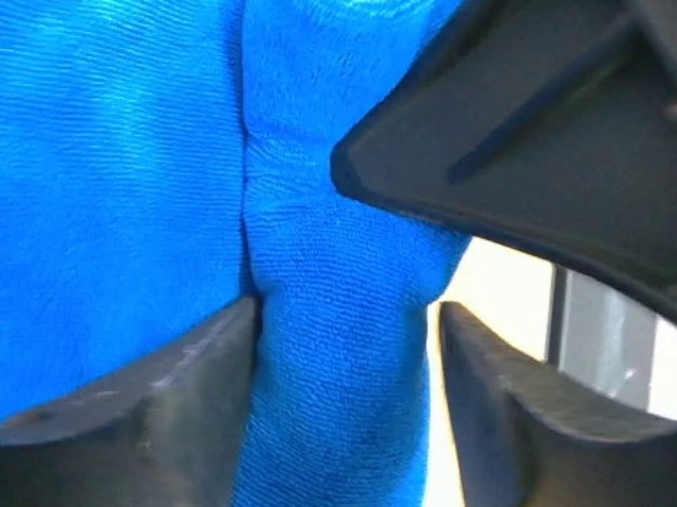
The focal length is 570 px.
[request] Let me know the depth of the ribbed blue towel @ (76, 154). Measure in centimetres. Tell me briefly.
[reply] The camera is 12.3 cm from the ribbed blue towel @ (76, 154).
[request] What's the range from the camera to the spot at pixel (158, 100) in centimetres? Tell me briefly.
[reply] It's roughly 13.2 cm from the lens.
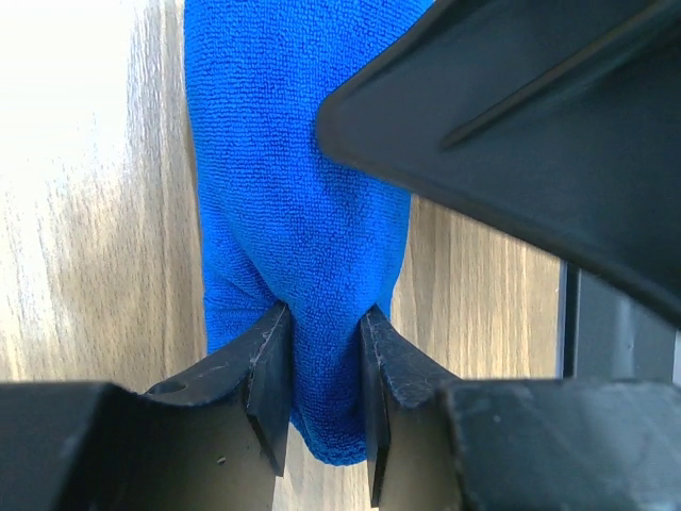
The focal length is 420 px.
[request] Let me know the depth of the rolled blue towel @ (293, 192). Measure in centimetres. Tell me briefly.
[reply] The camera is 11.2 cm from the rolled blue towel @ (293, 192).
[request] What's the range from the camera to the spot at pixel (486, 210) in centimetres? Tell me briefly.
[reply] It's roughly 7.5 cm from the lens.
